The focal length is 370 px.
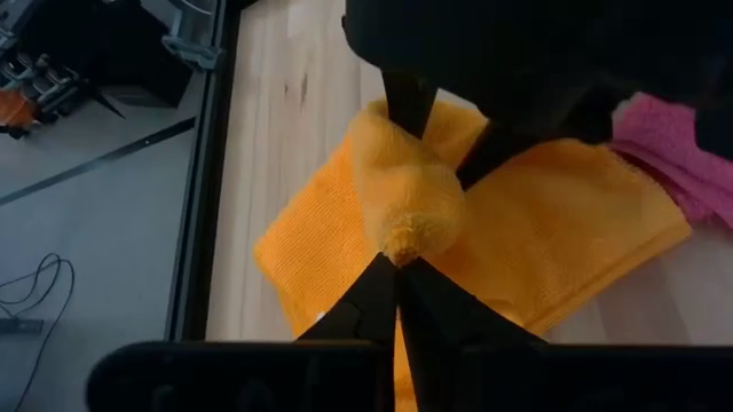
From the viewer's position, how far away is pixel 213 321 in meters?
0.265

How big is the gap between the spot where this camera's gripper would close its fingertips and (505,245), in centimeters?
9.5

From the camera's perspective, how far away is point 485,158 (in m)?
0.149

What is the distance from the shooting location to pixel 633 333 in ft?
0.508

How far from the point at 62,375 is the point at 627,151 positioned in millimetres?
2335

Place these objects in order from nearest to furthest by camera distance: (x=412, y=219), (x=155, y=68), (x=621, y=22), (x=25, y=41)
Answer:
(x=621, y=22) < (x=412, y=219) < (x=25, y=41) < (x=155, y=68)

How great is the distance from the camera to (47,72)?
7.383 feet

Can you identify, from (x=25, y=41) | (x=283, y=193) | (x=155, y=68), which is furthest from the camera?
(x=155, y=68)

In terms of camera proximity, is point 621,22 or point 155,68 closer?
point 621,22

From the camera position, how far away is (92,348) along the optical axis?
168.0 cm

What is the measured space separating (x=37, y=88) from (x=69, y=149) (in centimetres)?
43.1

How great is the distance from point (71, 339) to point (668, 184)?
2335mm

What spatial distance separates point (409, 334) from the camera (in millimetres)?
90

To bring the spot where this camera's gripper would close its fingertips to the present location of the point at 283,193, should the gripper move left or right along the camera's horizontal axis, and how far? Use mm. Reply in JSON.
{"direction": "left", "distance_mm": 73}

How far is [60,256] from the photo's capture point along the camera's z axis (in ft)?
6.727

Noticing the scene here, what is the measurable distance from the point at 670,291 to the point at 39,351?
2.559 metres

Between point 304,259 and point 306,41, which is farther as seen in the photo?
point 306,41

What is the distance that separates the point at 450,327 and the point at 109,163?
2.574 meters

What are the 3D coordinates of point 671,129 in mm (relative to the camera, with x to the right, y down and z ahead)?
(127, -34, 154)

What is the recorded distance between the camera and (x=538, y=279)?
0.569 feet

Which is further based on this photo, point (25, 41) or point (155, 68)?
point (155, 68)

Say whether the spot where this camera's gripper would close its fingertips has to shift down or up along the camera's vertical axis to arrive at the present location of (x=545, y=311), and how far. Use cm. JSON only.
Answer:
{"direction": "down", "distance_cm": 2.7}

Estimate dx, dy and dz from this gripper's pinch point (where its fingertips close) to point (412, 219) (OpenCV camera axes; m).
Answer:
(0.003, -0.016, 0.004)

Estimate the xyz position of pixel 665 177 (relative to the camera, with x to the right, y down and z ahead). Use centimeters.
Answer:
(12.5, -1.3, 15.4)

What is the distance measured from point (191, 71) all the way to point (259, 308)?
7.147 ft

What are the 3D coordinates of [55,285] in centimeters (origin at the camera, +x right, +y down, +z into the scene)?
(-169.1, 40.8, 197.5)

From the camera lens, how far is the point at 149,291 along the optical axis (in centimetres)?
162.5
